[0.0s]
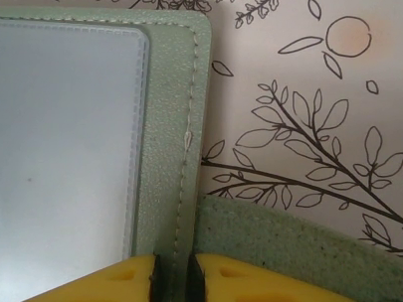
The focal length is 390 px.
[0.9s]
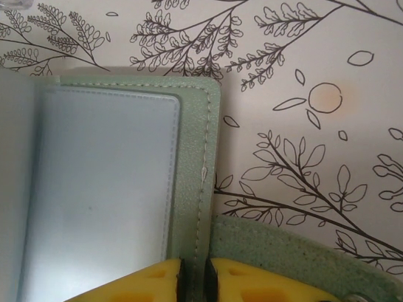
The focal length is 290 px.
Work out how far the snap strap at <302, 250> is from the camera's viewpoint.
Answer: around 8.2 centimeters
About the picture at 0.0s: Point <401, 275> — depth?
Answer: around 8.4 centimeters
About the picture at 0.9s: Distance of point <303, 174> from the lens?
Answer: around 8.5 centimeters
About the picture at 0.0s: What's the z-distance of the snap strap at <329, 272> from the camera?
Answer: around 8.7 centimeters
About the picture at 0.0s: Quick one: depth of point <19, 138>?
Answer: around 9.7 centimeters
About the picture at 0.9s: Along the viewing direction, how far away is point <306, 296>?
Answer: around 6.5 centimeters
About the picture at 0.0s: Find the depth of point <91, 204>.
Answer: around 9.6 centimeters
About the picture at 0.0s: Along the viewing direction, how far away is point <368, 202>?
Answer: around 8.6 centimeters
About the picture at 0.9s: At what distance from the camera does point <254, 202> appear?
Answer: around 8.9 centimeters
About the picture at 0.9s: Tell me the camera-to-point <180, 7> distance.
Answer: around 9.6 centimeters
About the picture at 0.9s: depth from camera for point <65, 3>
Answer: around 10.8 centimeters
